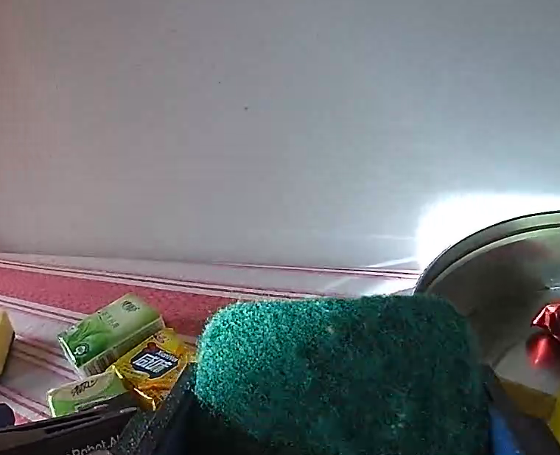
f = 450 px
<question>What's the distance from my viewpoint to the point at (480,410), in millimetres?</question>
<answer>Estimated at 88 mm.</answer>
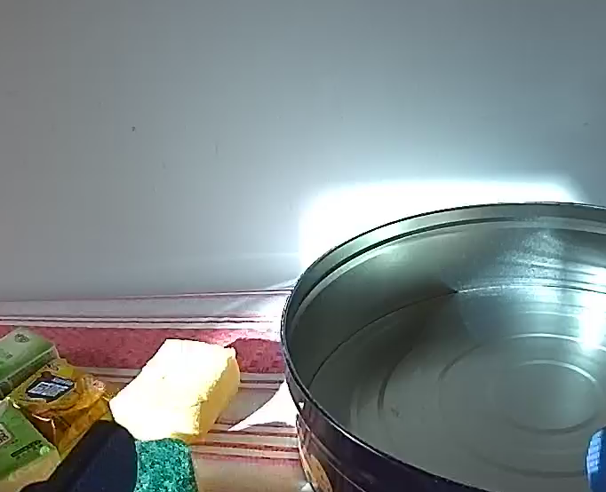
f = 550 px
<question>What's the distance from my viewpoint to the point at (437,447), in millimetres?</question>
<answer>Estimated at 248 mm.</answer>
